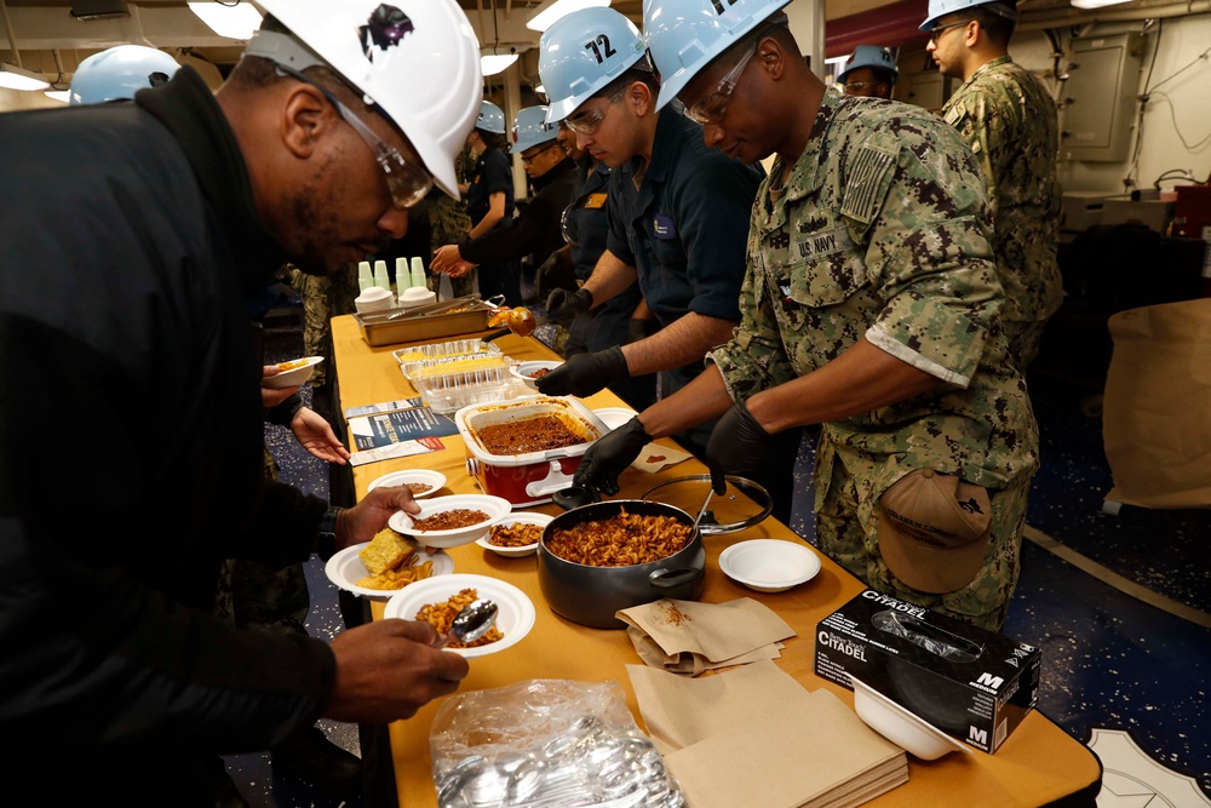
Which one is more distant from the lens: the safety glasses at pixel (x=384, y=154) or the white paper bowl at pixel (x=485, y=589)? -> the white paper bowl
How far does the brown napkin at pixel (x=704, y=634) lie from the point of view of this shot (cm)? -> 98.9 cm
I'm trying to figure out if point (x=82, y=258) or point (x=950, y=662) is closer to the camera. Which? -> point (x=82, y=258)
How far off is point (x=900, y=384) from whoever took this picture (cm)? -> 112.2 cm
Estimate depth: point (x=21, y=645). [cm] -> 64.6 cm
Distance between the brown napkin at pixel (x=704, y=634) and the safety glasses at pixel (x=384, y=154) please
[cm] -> 56.1 cm
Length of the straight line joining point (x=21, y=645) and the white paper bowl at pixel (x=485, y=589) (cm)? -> 48.2 cm
